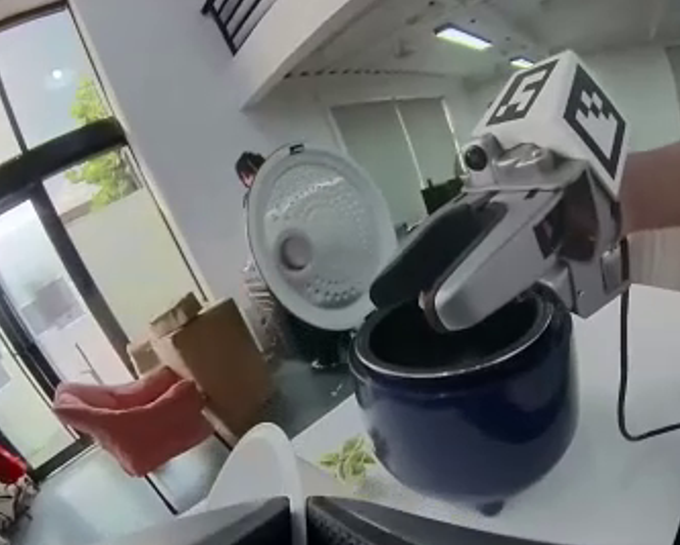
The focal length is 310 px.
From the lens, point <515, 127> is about 19 cm away.
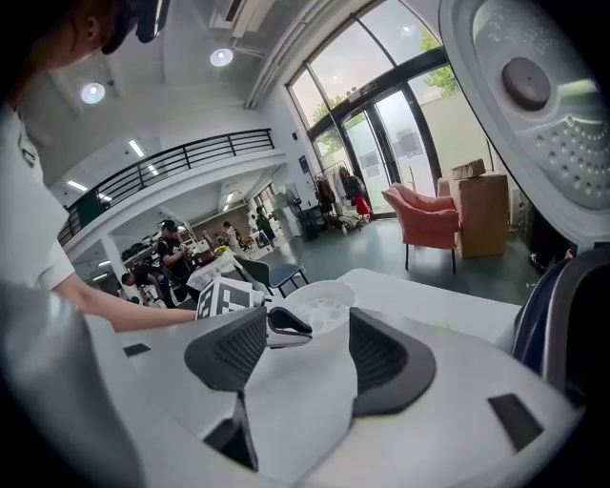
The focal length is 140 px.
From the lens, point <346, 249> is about 251 cm away.
